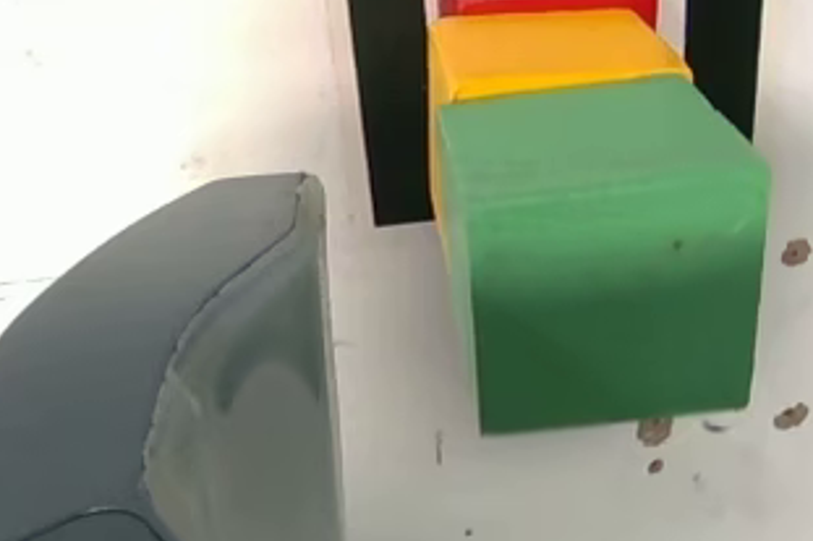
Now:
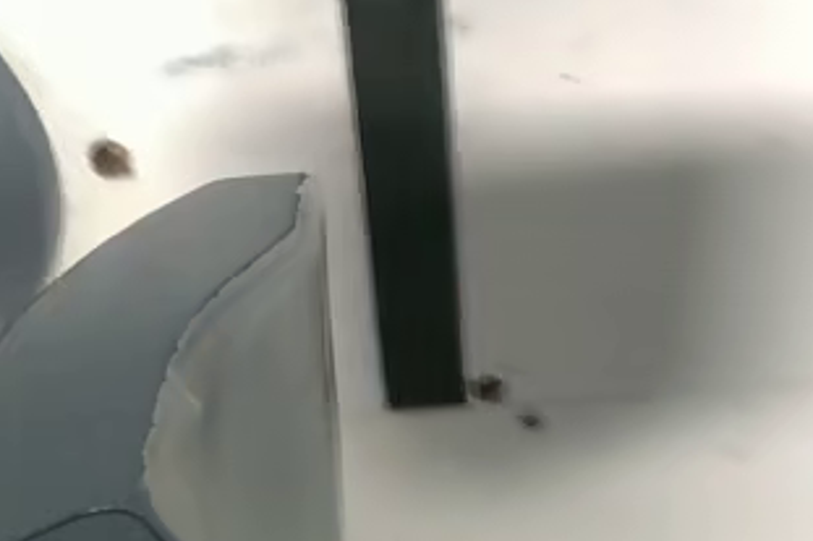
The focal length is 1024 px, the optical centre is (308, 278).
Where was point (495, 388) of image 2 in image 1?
out of view
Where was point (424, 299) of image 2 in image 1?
out of view
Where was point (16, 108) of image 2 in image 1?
out of view
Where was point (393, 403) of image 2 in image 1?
out of view
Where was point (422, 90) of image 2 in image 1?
out of view
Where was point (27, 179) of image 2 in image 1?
out of view
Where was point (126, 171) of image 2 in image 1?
out of view
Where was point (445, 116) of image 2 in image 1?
out of view
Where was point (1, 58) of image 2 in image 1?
out of view
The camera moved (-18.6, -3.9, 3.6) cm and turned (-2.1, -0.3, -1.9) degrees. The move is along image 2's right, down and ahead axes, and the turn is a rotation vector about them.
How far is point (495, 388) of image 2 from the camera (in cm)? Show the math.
Match in image 1: out of view, so can't triangulate
Depth by eye ~ 24.6 cm
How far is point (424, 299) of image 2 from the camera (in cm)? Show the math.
Match in image 1: out of view, so can't triangulate
Depth by eye ~ 23.3 cm
